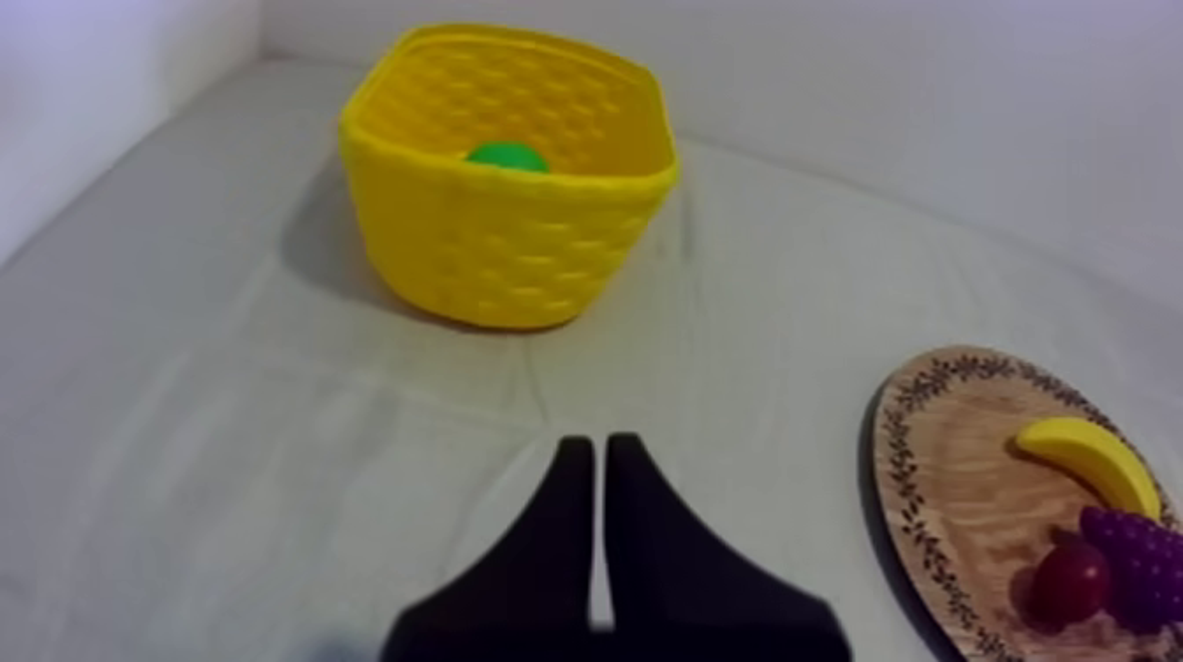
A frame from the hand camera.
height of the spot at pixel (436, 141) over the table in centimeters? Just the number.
3.4
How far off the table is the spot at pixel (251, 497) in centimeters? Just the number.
0.0
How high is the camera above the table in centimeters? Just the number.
28.4
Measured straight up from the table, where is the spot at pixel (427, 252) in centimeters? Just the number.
5.9
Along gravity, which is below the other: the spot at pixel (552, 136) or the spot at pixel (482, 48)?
spot at pixel (552, 136)
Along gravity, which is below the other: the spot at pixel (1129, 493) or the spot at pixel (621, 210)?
spot at pixel (1129, 493)
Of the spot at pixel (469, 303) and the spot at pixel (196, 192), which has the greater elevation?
spot at pixel (469, 303)
